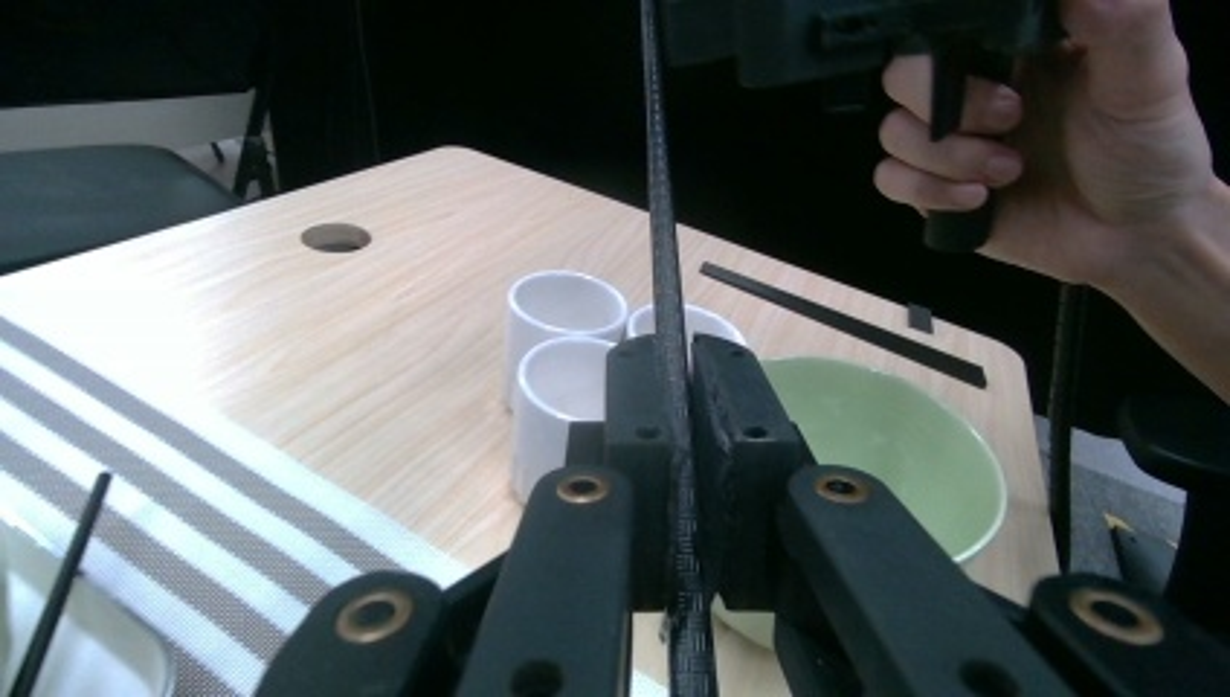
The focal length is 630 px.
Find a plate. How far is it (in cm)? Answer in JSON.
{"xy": [877, 428], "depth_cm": 29.1}
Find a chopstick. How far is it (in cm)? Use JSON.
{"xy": [44, 631], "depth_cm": 19.5}
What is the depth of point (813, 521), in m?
0.064
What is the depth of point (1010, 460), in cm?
40.3
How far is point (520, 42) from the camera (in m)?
1.227
